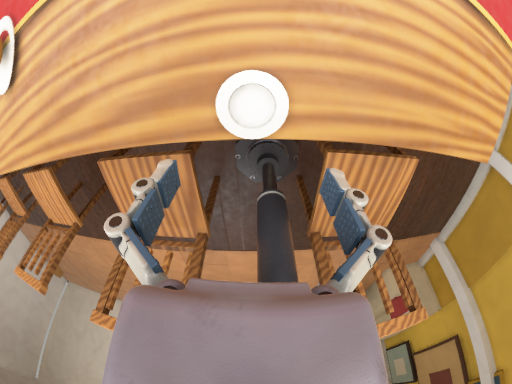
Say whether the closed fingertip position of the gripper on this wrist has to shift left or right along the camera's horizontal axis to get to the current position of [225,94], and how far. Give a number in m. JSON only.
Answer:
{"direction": "left", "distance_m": 0.038}

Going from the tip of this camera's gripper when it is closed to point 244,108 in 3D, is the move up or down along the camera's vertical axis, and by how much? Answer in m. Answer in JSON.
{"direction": "up", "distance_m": 0.107}

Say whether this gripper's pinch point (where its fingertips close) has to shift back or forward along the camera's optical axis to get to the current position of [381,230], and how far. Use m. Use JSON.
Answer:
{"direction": "back", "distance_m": 0.054}

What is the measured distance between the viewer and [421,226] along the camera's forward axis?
1601 millimetres

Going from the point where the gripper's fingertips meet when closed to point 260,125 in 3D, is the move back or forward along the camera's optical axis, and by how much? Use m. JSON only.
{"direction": "forward", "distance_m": 0.138}

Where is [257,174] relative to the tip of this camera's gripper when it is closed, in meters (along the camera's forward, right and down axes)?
(0.954, 0.012, -0.085)

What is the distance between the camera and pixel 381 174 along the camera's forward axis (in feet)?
2.182

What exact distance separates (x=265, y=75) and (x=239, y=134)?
0.314 feet

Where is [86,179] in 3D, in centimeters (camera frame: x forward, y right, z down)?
(122.9, -143.3, -10.6)

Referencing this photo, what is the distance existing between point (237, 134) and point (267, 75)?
98 millimetres

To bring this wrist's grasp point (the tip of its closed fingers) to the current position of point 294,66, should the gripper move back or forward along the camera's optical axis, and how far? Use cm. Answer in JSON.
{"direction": "forward", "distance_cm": 8.6}

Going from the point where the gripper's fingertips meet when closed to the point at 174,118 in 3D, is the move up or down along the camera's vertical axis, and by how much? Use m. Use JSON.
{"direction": "up", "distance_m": 0.101}

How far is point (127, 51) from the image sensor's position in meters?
0.196

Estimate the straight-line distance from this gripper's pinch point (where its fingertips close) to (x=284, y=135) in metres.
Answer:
0.175

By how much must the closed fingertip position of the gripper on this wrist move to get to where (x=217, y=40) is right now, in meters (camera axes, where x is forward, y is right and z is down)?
(0.063, -0.047, -0.188)

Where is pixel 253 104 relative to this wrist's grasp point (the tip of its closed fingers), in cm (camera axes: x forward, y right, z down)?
(12.0, 0.0, -11.2)

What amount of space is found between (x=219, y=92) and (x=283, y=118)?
9.8 cm

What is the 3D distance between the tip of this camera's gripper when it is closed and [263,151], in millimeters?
890

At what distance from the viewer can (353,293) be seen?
5.0 cm

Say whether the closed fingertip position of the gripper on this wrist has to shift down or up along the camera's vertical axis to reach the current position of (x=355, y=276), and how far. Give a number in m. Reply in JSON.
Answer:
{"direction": "down", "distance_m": 0.048}
